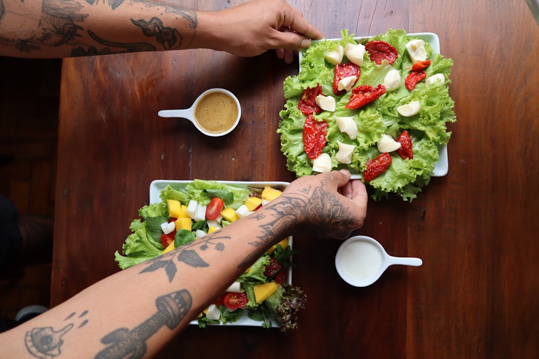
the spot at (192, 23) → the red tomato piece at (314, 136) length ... 23.0 cm
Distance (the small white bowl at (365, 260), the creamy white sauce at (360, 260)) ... 0.8 cm
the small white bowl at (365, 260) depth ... 73.6 cm
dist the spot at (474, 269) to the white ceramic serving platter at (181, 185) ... 43.8 cm
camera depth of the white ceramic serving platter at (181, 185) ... 73.9 cm
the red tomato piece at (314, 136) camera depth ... 71.5 cm
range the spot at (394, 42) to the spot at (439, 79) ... 8.0 cm
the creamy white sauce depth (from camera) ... 73.7 cm
